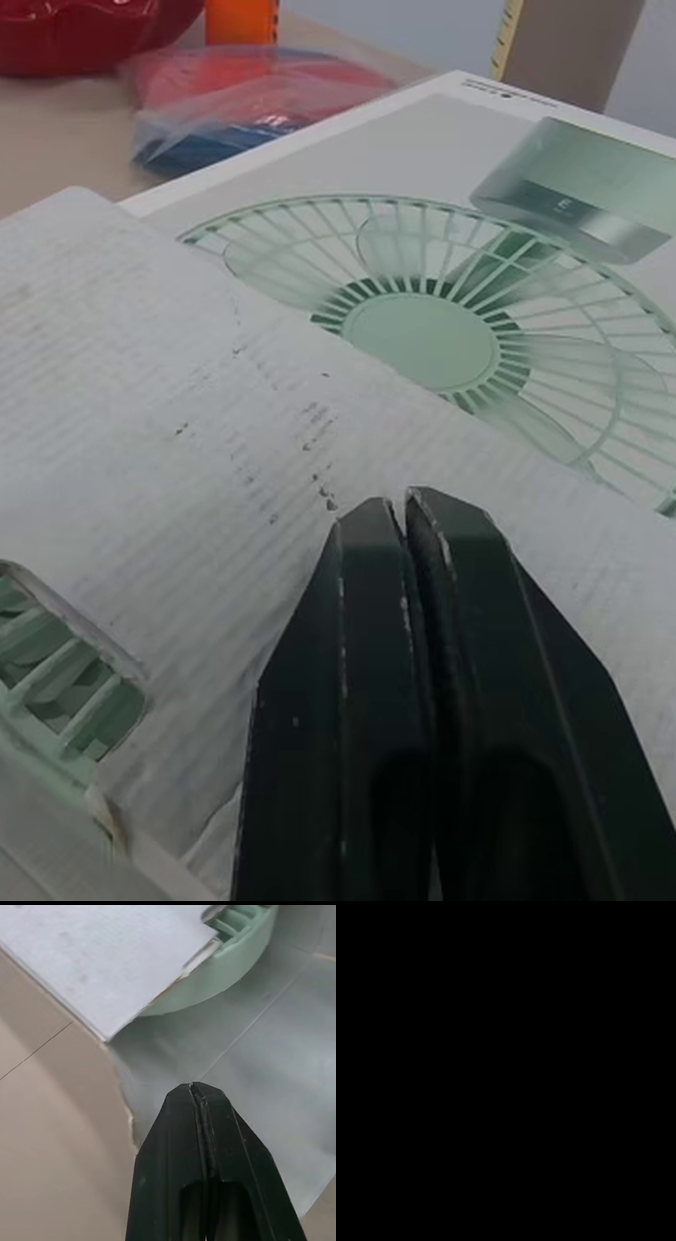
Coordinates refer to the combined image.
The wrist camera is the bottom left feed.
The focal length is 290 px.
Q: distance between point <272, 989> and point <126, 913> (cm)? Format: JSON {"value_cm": 10.8}
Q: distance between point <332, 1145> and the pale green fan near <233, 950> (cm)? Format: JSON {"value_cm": 10.7}
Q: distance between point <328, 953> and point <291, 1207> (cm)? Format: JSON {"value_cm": 19.1}
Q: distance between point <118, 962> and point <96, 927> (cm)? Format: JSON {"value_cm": 2.4}
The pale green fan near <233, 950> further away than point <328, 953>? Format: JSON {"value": false}
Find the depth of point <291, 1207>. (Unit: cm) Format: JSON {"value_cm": 5.5}
